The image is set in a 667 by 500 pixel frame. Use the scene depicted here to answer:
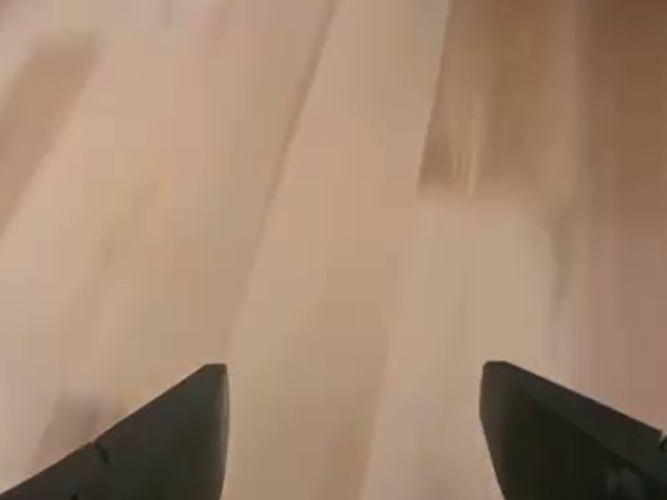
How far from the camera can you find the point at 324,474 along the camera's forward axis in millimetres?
151

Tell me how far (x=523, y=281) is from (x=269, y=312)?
0.075 meters

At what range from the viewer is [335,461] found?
153 mm

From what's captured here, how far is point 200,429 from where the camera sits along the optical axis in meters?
0.082

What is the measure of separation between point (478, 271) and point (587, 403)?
9.8 cm

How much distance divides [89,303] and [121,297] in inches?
0.42

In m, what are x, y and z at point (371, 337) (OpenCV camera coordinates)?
(0.010, 0.025, 0.174)

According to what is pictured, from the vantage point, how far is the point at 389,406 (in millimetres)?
160

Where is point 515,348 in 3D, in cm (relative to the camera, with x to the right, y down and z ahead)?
(4.9, 2.7, 16.6)

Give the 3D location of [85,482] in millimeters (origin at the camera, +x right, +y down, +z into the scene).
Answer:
(-26, 25, 62)

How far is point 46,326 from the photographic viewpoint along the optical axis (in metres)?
0.189

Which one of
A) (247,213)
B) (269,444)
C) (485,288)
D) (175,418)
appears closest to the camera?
(175,418)

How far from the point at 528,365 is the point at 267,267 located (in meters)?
0.083

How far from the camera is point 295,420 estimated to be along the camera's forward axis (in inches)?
6.34

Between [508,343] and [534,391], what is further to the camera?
[508,343]

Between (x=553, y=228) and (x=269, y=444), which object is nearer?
(x=269, y=444)

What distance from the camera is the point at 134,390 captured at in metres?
0.173

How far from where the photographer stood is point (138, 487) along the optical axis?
0.200 feet

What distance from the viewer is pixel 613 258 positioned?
180 millimetres

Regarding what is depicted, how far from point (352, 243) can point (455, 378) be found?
0.056 m

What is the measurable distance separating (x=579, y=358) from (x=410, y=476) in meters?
0.055

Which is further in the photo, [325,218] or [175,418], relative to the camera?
[325,218]

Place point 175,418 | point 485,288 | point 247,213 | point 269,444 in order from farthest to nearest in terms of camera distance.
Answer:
point 247,213 > point 485,288 > point 269,444 > point 175,418
